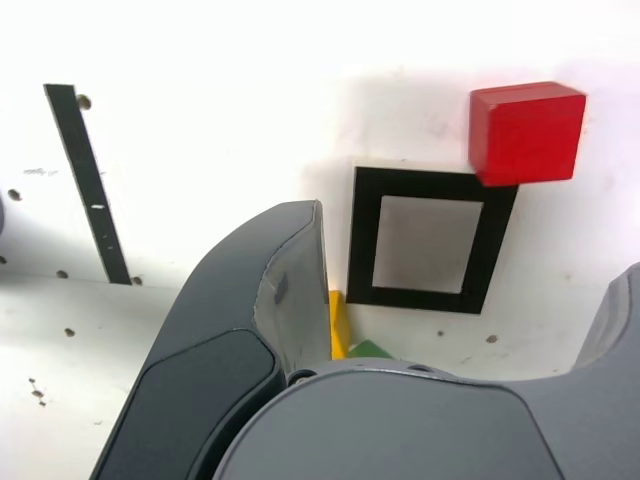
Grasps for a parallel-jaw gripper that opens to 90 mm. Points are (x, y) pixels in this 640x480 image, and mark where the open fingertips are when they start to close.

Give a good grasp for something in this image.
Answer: [[472, 184], [558, 59]]

